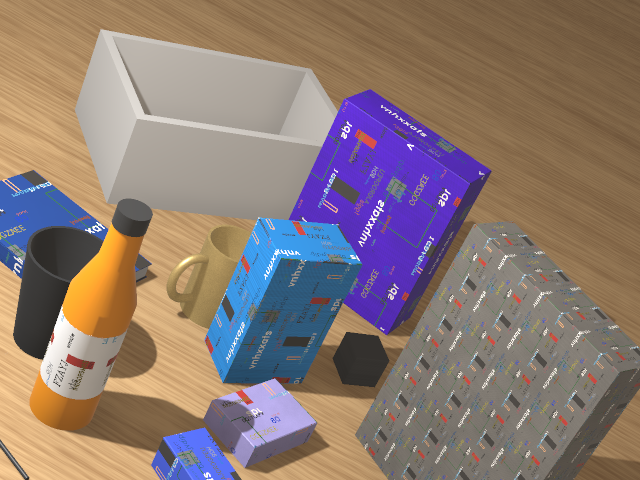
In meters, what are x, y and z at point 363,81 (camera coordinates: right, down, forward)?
(0.072, -0.262, 1.939)

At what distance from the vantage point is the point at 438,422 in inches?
43.95

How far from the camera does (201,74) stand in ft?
5.019

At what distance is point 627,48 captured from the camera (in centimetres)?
265.6

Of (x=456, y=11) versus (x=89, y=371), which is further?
(x=456, y=11)

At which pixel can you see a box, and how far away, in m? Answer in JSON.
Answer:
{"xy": [281, 301], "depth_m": 1.149}

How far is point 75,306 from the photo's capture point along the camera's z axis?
0.991 metres

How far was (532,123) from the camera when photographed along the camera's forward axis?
81.79 inches

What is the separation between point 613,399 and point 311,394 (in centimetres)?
35.8

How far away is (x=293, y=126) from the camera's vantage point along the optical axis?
1.602m

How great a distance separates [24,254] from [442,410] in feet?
1.493

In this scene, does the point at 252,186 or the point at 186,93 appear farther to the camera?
the point at 186,93

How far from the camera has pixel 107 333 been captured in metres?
1.001

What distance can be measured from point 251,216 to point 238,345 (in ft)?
1.051

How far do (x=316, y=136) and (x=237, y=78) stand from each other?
13.1 cm

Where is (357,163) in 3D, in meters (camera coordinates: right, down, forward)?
(0.042, -0.087, 1.328)

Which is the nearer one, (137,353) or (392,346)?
(137,353)

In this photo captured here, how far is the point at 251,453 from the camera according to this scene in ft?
3.608
